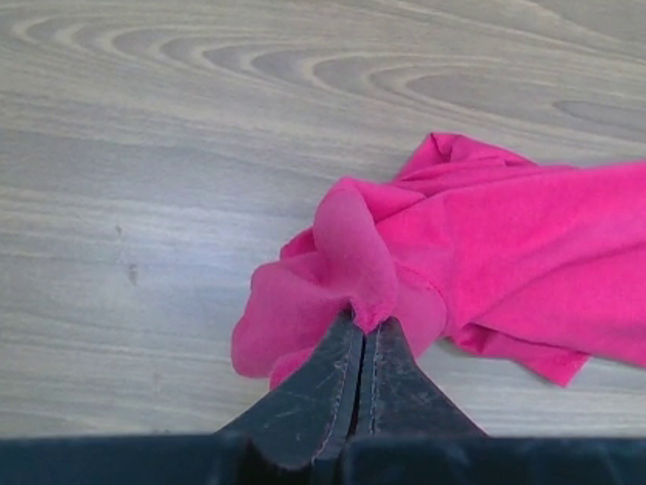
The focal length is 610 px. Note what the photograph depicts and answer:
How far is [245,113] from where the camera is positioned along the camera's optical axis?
355 millimetres

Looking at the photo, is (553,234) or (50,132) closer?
(553,234)

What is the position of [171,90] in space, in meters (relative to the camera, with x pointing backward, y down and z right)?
(-0.354, -0.085, -0.084)

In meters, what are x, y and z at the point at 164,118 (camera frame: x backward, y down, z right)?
(-0.351, -0.069, -0.087)

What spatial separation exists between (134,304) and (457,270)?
0.573 feet

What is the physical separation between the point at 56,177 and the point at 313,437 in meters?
0.310

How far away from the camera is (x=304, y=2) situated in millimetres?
365

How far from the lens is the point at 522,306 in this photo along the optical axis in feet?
1.037

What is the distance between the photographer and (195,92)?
354 millimetres

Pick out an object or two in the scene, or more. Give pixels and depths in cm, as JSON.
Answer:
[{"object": "magenta t-shirt", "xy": [639, 265], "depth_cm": 33.3}]

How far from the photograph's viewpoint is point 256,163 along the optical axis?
0.352m

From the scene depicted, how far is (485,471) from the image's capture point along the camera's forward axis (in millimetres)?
31

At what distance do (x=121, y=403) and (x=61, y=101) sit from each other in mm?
167

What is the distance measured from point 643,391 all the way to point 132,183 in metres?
0.327

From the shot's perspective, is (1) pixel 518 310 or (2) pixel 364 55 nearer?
(1) pixel 518 310

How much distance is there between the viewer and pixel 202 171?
350 millimetres

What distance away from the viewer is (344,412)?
0.085 m
